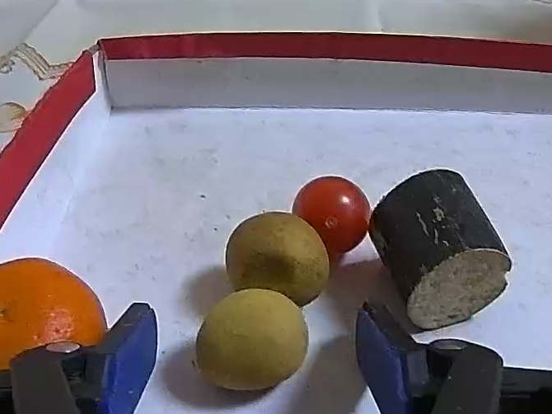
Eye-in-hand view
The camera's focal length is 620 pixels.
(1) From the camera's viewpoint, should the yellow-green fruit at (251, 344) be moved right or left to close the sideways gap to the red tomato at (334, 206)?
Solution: right
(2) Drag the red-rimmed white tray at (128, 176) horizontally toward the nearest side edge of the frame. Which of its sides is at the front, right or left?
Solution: left
